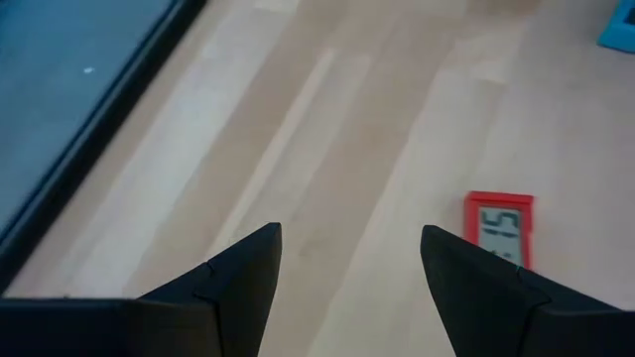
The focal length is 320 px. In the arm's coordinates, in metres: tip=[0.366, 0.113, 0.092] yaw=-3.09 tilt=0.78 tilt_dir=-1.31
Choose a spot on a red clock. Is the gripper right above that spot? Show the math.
Red clock: at (499, 219)
Where the gripper would land: (370, 275)
Error right in the picture ≈ 0.076 m
Error up in the picture ≈ 0.026 m
Picture right, in the arm's axes = (cos(yaw), sin(yaw)) = (cos(-3.09), sin(-3.09)) = (-0.999, -0.052)
Picture up, in the arm's axes = (-sin(yaw), cos(yaw)) = (0.052, -0.999)
Move = error right · picture right + error up · picture up = 0.076 · (-0.999, -0.052) + 0.026 · (0.052, -0.999) = (-0.075, -0.030) m
Target = tip + move = (0.366, 0.113) + (-0.075, -0.030) = (0.291, 0.083) m
Distance to move = √((-0.075)² + (-0.030)²) = 0.081 m
Lined up (within 0.02 m)? 0.081 ≥ 0.02, so no
